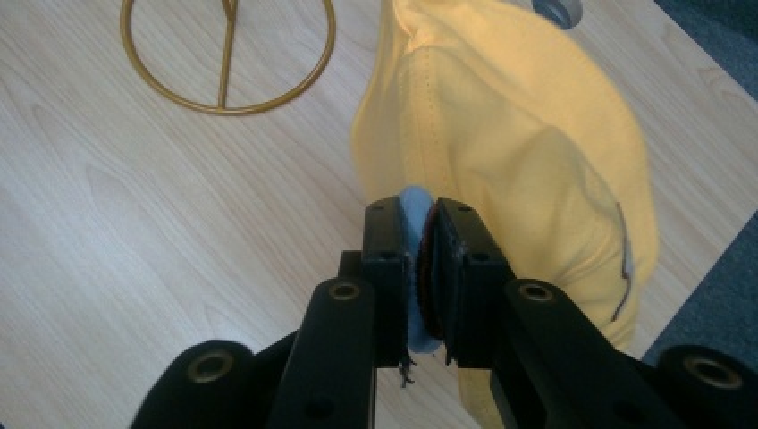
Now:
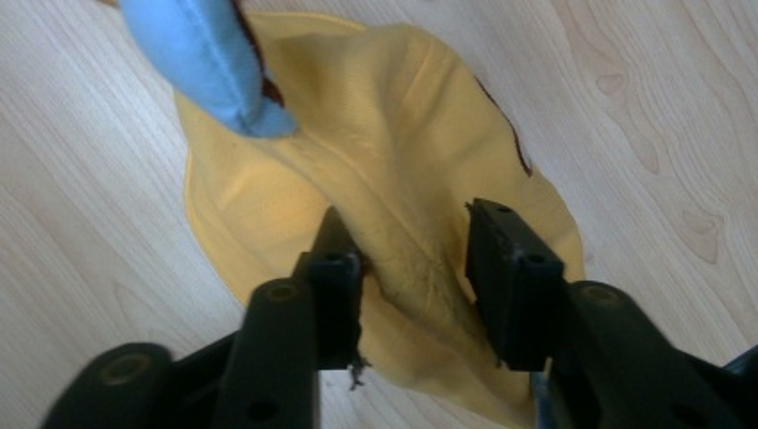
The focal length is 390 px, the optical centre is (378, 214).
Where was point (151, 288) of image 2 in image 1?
[234, 307]
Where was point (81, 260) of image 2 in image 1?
[179, 290]
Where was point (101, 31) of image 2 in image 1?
[198, 129]
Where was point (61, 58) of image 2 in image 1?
[171, 148]
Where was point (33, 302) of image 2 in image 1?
[139, 331]
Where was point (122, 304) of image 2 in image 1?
[211, 323]
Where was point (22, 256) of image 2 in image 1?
[134, 293]
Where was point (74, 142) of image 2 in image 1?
[177, 202]
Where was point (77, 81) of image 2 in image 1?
[181, 162]
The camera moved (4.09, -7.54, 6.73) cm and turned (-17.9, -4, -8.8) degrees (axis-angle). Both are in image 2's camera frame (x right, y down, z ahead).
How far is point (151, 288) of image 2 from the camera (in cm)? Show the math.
Same point in image 1: (234, 307)
Lens distortion: small
Without the rotation = (234, 307) rotated by (17.9, 4, 8.8) degrees = (264, 163)
Disparity in y = 163 - 288 = -125 px
Pixels from centre = 163 - 214 = -51 px
Depth = (focal length * move down - pixels from centre * move ahead) / disparity = (390 * (-7.54) - (-51) * 6.73) / (-125) = (-2940.6 - (-343.23)) / (-125) = -2597.37 / (-125) = 20.8 cm
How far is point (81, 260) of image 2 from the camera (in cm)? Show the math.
Same point in image 1: (179, 290)
Lens distortion: small
Without the rotation = (179, 290) rotated by (17.9, 4, 8.8) degrees = (213, 139)
Disparity in x = 213 - 81 = 132 px
Pixels from centre = 213 - 378 = -165 px
Depth = (focal length * move right - pixels from centre * move ahead) / disparity = (390 * 4.09 - (-165) * 6.73) / 132 = (1595.1 - (-1110.45)) / 132 = 2705.55 / 132 = 20.5 cm
